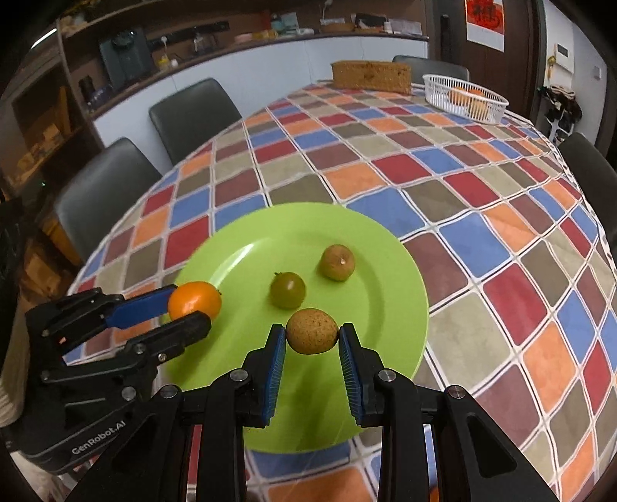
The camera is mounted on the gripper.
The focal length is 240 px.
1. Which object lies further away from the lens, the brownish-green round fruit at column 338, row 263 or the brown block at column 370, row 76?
brown block
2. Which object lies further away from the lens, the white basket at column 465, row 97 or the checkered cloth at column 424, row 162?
white basket
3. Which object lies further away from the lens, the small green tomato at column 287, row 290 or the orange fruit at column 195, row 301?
small green tomato
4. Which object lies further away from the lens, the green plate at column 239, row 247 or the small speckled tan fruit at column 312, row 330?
green plate
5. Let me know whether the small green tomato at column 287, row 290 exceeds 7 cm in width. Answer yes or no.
no
